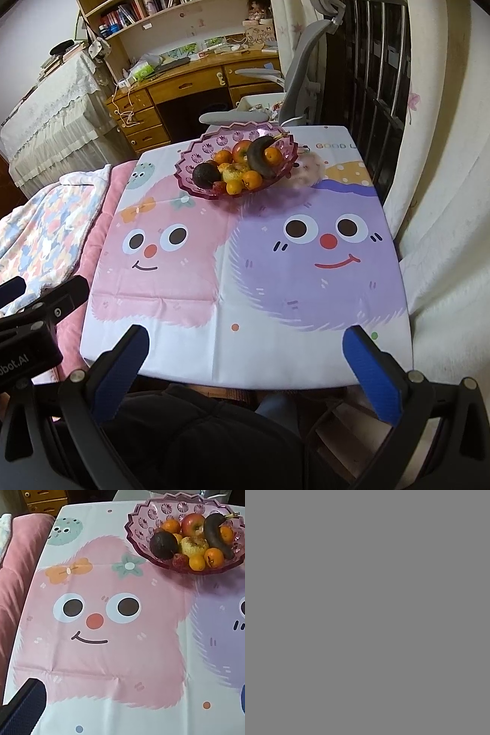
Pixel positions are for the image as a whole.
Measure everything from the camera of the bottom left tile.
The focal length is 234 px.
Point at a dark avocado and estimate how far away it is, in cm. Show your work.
Pixel: (162, 544)
Edge pixels: (153, 533), (173, 556)
Apparent size = √((173 - 153)² + (556 - 533)²) = 30 px
Actual size ≈ 5.8 cm
Distance = focal length · actual size / apparent size = 234 · 5.8 / 30 = 45.2 cm
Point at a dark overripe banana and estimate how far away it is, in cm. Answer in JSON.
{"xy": [215, 534], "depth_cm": 44.2}
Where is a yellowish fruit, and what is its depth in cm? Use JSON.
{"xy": [194, 544], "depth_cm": 44.3}
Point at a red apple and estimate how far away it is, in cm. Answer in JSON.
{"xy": [193, 522], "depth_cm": 48.5}
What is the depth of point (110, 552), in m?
0.525
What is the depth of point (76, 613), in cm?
44.8
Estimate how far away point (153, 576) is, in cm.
48.6
